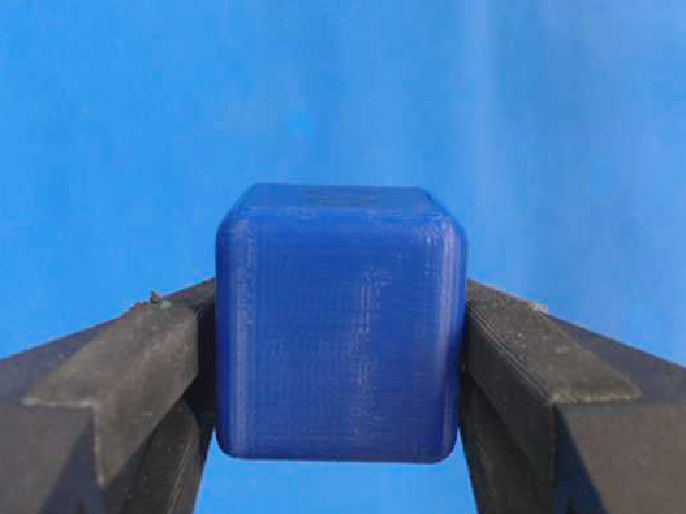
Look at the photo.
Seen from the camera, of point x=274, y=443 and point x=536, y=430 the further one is point x=274, y=443.
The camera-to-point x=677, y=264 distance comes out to 380 millimeters.
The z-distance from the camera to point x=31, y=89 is 353 millimeters.
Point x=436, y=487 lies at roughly 390 millimeters from the camera.
